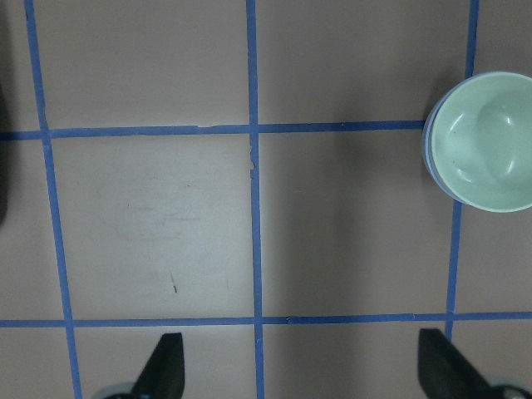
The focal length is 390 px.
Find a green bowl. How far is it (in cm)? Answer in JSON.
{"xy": [479, 147], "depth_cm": 42.8}
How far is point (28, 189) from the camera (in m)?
0.458
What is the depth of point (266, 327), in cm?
49.0
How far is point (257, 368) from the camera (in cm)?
50.0
